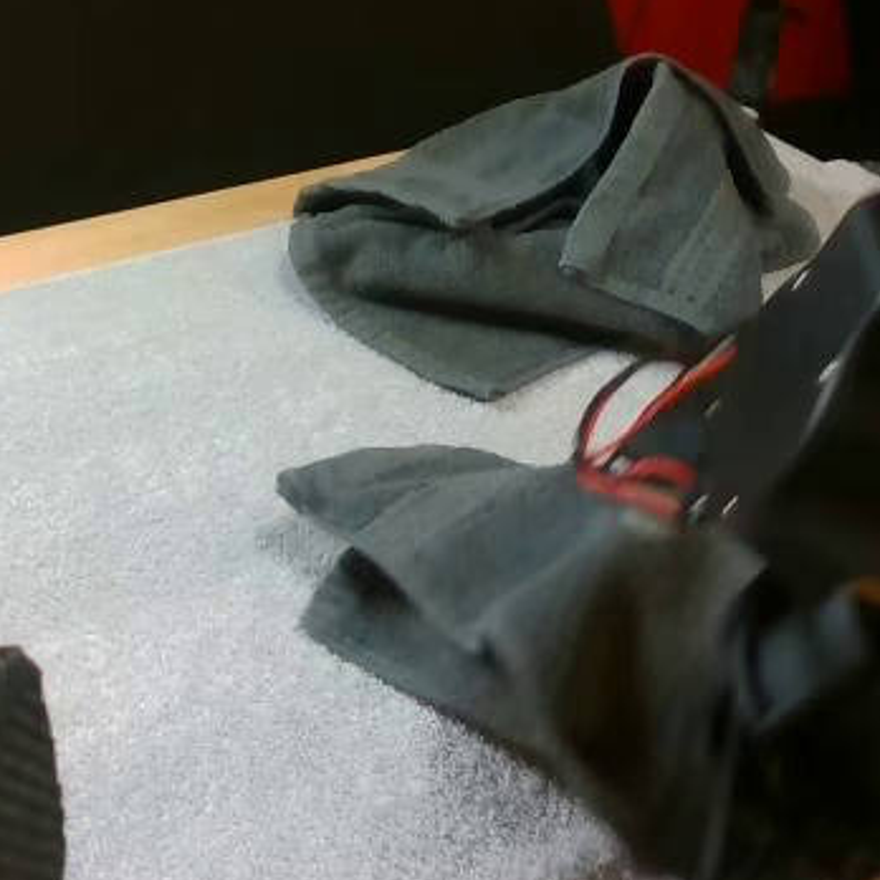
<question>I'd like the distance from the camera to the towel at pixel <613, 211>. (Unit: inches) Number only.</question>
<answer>27.2</answer>
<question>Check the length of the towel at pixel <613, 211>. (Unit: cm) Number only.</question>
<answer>23.4</answer>
